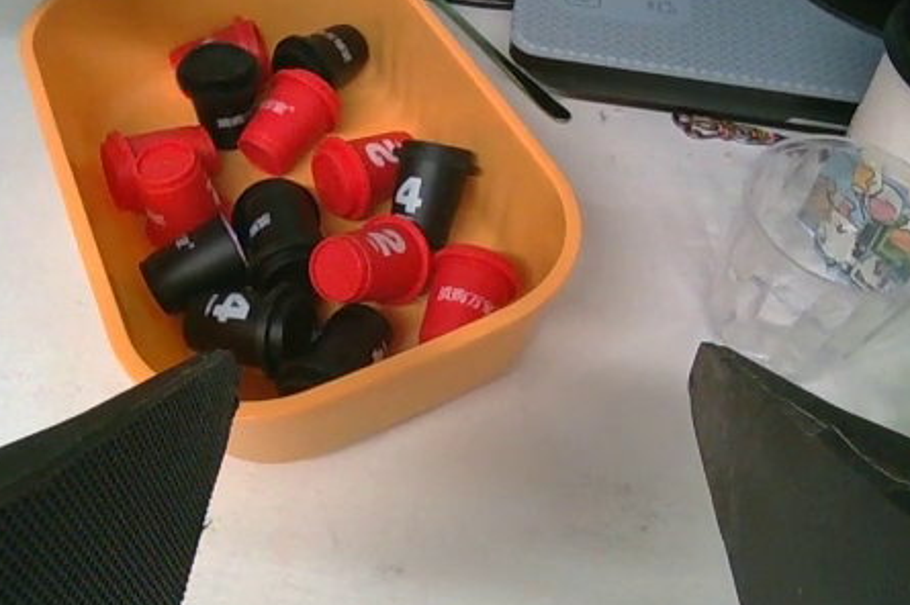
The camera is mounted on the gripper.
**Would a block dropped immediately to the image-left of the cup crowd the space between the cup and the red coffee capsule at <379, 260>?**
yes

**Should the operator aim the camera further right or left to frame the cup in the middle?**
right

